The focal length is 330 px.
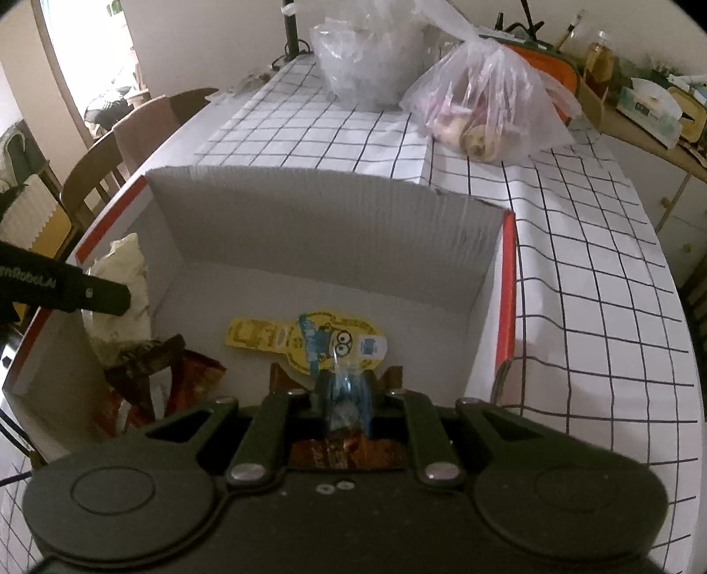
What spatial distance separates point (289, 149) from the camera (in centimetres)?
41.2

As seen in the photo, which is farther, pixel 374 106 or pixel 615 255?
pixel 374 106

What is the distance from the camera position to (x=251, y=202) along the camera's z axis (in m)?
0.226

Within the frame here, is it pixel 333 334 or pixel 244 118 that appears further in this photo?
pixel 244 118

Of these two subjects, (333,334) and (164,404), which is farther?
(333,334)

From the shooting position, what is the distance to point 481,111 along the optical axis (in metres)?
0.325

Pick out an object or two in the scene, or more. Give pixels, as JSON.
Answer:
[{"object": "small blue wrapped candy", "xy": [337, 392]}, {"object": "cluttered sideboard", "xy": [653, 105]}]

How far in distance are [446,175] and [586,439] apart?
31.2 cm

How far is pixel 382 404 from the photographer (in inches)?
3.65

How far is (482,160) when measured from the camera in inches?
14.53

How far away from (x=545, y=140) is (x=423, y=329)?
29.3 cm

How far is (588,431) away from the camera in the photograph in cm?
18.5

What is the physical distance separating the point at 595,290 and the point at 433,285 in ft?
0.582

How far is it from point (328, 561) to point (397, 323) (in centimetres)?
21.9

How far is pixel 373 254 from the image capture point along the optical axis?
23.2 cm

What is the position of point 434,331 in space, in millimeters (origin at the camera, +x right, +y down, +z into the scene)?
(67, 24, 244)

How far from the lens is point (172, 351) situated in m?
0.193

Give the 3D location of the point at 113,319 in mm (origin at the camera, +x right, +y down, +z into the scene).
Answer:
(-138, 11, 160)
